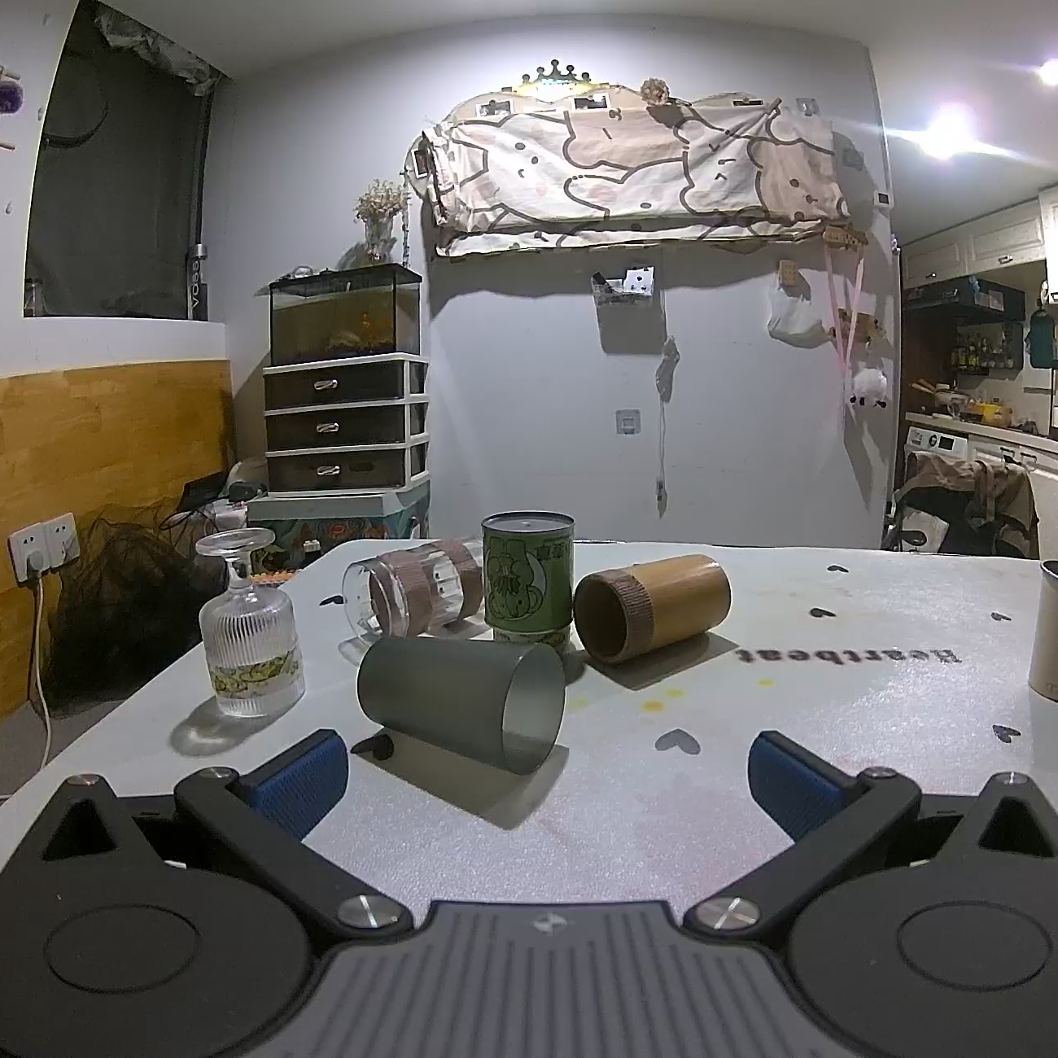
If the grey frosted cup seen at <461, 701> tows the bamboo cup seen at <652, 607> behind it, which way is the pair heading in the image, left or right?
left
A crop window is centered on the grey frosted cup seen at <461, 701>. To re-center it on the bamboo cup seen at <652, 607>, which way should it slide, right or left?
right
